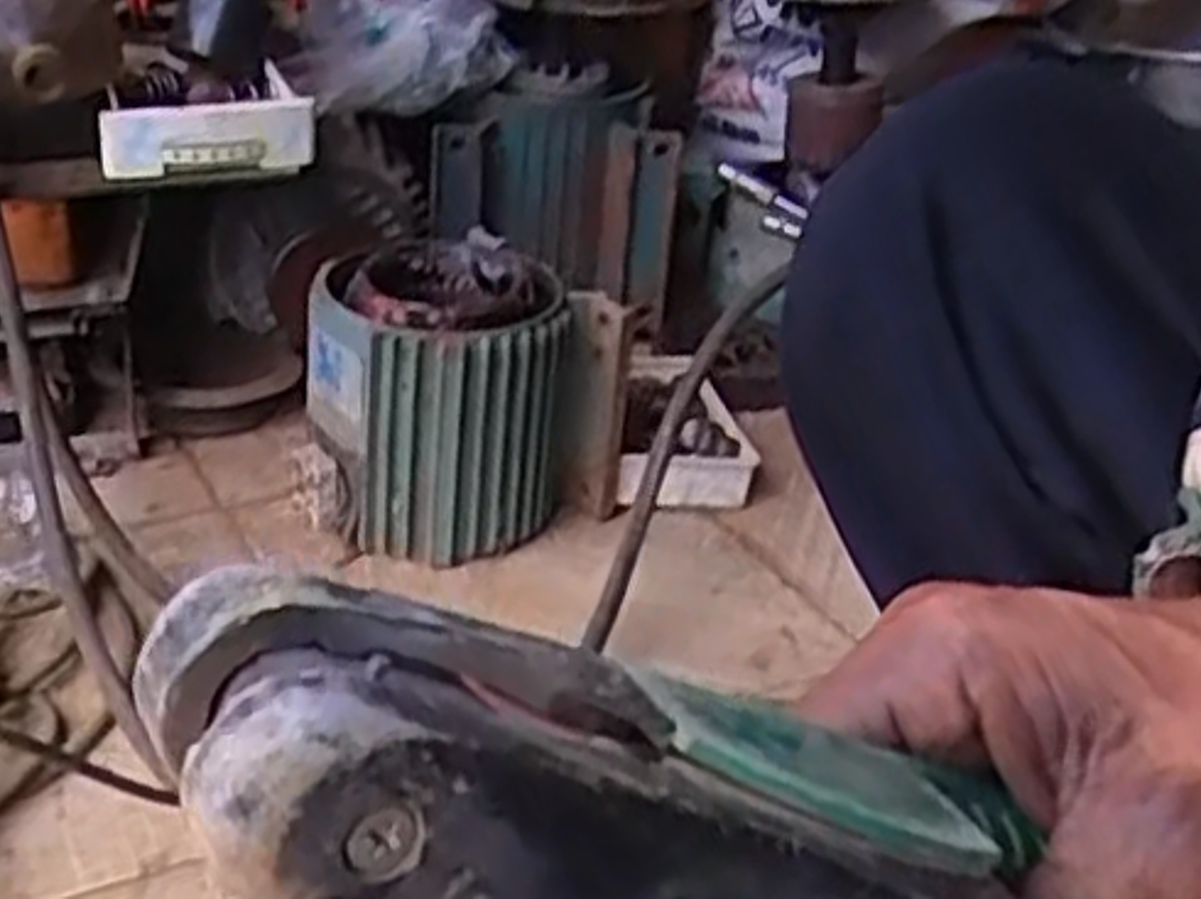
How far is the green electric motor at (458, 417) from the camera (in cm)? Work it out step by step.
Opposite edges: (440, 239), (440, 566)
Actual span: about 20.5 cm
Span in the image = 566 - 239 = 327 px
Focal length: about 1480 px
Distance from the camera = focal length * actual span / span in the image = 1480 * 20.5 / 327 = 92.8 cm
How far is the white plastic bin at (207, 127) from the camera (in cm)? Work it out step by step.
Opposite edges: (97, 126), (315, 115)
Actual span: about 13.3 cm
Span in the image = sqrt((315 - 97)^2 + (126 - 115)^2) = 218 px
Distance from the camera = focal length * actual span / span in the image = 1480 * 13.3 / 218 = 90.3 cm
